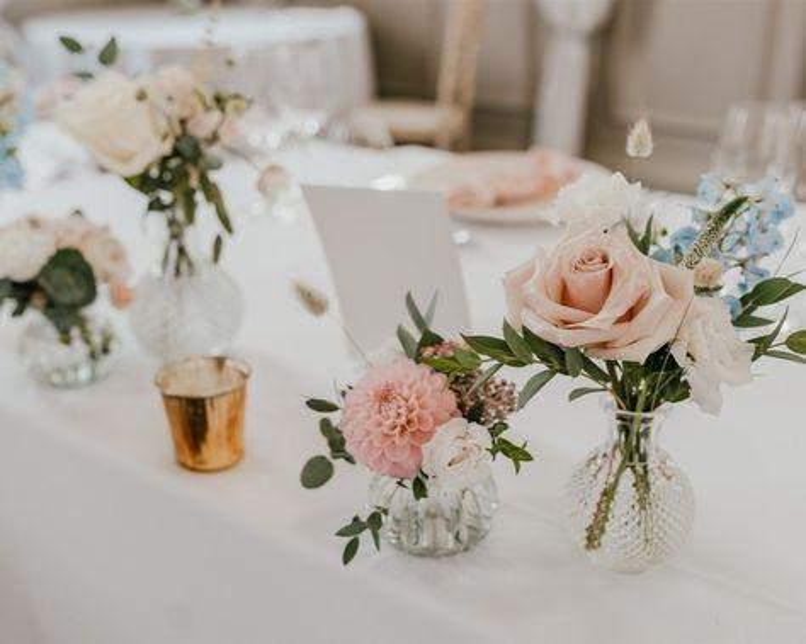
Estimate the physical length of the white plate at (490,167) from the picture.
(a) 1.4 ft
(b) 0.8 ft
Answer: (b) 0.8 ft
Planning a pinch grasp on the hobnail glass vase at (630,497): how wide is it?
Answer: 0.3 ft
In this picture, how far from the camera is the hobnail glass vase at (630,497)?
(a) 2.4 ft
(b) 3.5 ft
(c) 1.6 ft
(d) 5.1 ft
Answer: (b) 3.5 ft
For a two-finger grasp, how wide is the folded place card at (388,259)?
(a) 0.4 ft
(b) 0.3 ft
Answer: (a) 0.4 ft
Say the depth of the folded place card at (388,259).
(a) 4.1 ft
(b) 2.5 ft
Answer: (a) 4.1 ft
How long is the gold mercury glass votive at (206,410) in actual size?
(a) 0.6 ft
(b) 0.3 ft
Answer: (b) 0.3 ft
